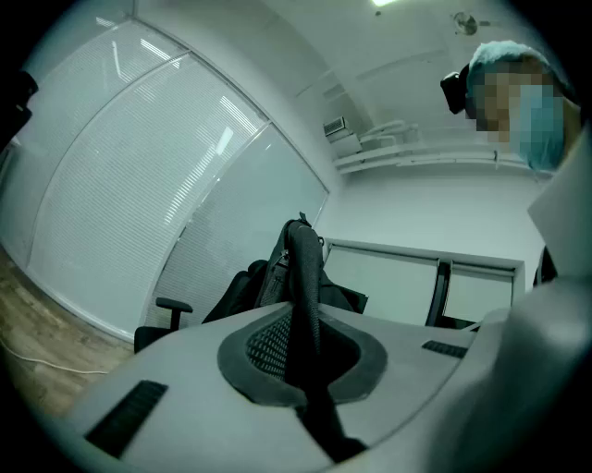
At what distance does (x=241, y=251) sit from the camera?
1233 millimetres

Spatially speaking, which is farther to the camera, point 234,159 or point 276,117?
point 276,117

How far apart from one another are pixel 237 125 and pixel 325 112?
151.1 centimetres

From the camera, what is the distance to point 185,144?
81.3 cm

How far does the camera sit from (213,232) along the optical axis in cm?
105.7

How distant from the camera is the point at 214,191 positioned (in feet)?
3.378

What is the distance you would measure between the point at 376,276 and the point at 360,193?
1.248 m

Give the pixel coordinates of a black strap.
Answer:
(304, 305)

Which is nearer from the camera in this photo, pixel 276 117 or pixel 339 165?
pixel 276 117

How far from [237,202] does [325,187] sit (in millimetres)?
1268

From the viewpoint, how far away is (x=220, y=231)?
3.601 ft

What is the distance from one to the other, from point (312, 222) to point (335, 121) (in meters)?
1.544

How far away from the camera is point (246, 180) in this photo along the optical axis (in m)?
1.204

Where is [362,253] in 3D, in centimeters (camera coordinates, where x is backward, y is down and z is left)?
(-166.6, 23.6, -84.0)

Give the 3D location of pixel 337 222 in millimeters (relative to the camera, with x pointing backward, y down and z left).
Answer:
(-1977, -187, -600)

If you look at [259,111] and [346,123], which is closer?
[259,111]

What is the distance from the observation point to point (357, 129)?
6.162 ft

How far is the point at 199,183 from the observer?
94.3 centimetres
